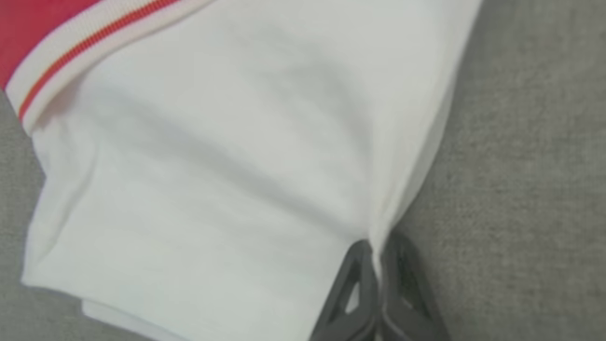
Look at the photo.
<question>Is the spot at pixel (128, 34) nearer the camera than the spot at pixel (483, 168), or is it the reverse?
(A) the spot at pixel (128, 34) (B) the spot at pixel (483, 168)</question>
<answer>(B)</answer>
<question>Okay, how far behind the spot at pixel (570, 125) does the spot at pixel (61, 293) sit?
(A) 6.9 cm (B) 9.7 cm (C) 13.6 cm (D) 4.9 cm</question>
<answer>(A)</answer>
<question>Which is at less depth: the spot at pixel (450, 210) or the spot at pixel (67, 147)?
(A) the spot at pixel (450, 210) (B) the spot at pixel (67, 147)</question>
<answer>(A)</answer>
